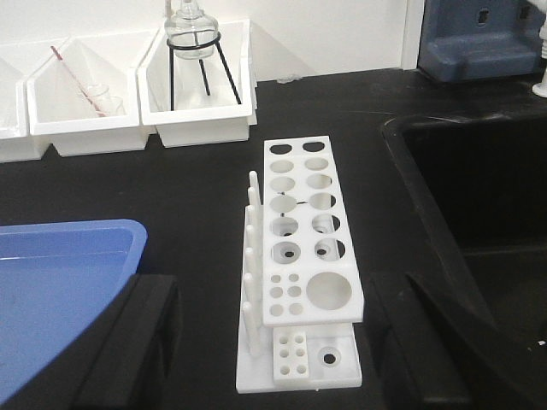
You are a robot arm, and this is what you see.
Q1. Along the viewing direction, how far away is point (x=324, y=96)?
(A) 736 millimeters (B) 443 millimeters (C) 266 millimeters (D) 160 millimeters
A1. (A)

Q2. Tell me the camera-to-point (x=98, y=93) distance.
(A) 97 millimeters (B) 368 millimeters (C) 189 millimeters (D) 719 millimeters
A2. (D)

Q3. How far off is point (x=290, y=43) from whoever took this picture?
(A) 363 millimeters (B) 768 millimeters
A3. (B)

